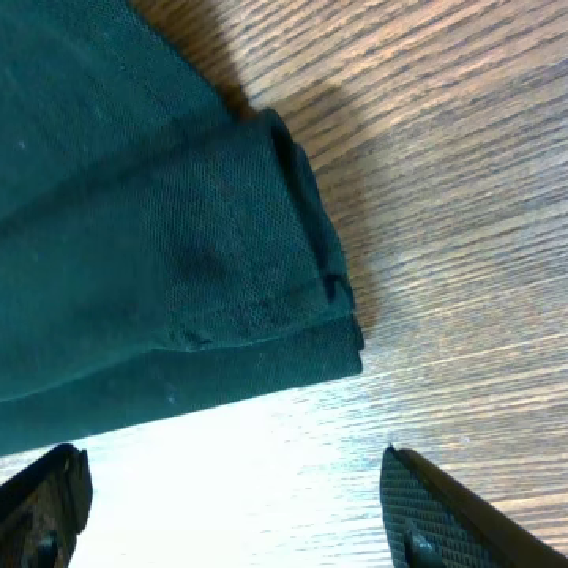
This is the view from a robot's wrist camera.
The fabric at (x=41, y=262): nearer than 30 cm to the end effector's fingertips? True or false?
True.
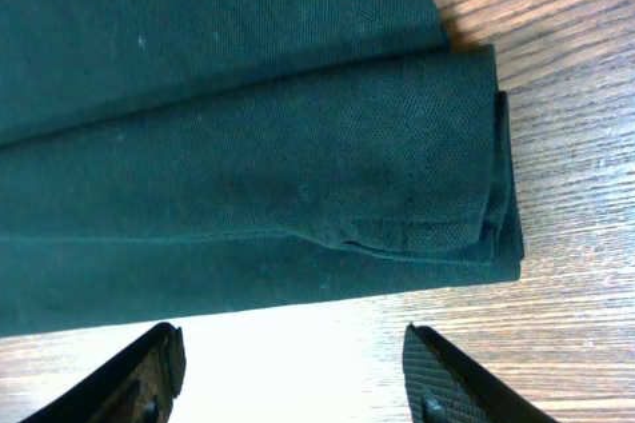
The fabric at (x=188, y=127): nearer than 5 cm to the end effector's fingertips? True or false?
False.
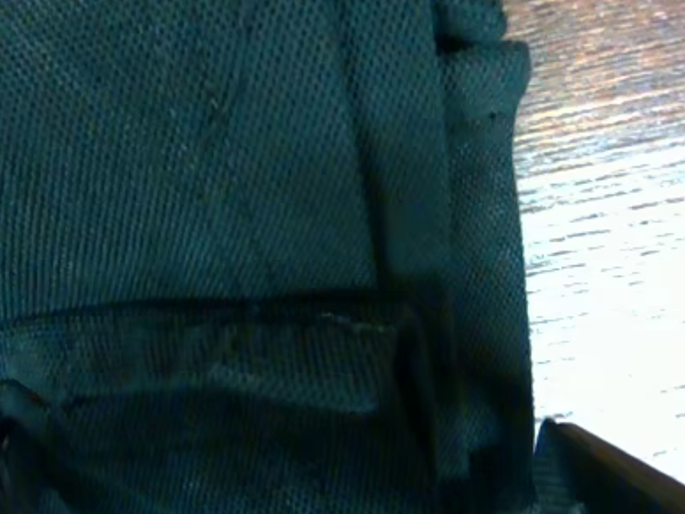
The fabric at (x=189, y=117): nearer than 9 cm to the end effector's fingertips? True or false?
True.
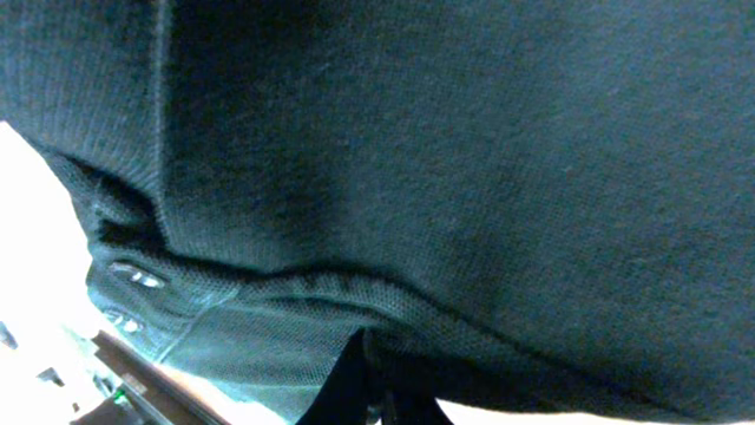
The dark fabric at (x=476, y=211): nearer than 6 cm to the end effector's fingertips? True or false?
True.
